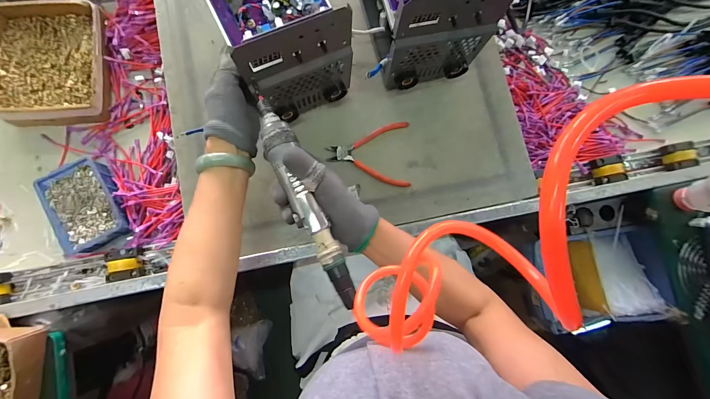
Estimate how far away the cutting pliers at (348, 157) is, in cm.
52.9
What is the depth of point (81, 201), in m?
0.520
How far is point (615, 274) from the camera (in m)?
0.533
